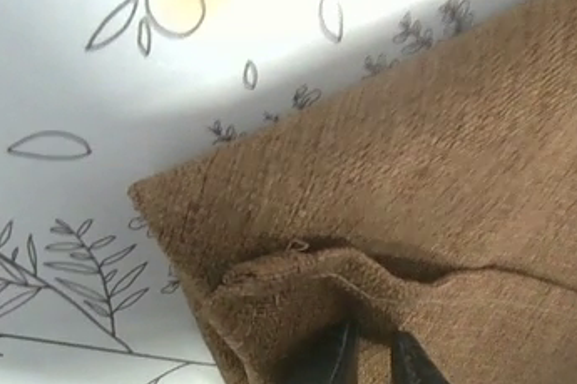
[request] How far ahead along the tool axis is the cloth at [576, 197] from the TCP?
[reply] about 41 mm
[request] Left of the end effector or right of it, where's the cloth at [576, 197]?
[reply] right
